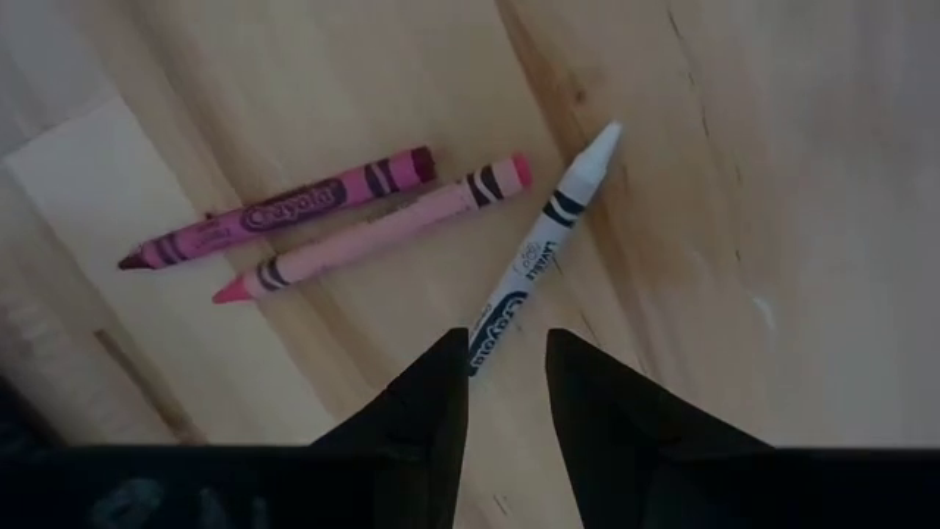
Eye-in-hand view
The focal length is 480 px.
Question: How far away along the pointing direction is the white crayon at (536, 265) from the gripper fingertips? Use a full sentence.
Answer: In the gripper's forward direction, the gap from the tips to the white crayon at (536, 265) measures 0.016 m.

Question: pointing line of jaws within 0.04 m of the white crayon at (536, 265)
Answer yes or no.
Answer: Yes.

